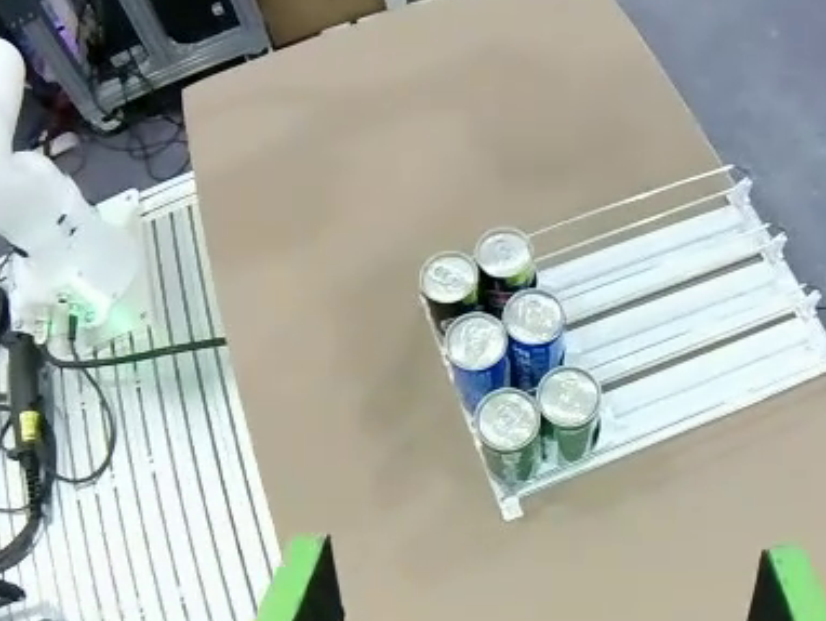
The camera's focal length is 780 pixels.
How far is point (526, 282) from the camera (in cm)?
71.2
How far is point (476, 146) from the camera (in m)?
0.895
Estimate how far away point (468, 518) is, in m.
0.724
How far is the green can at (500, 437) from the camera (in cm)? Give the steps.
Actual span ≈ 4.8 cm
Endpoints: (478, 437), (539, 437)
Apparent span = 539 − 478 = 61 px
Distance = focal length × actual span / apparent span = 780 × 4.8 / 61 = 61.4 cm
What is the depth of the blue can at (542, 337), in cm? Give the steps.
Actual span ≈ 4.5 cm
Endpoints: (510, 342), (563, 335)
Apparent span = √((563 − 510)² + (342 − 335)²) = 53 px
Distance = focal length × actual span / apparent span = 780 × 4.5 / 53 = 66.2 cm
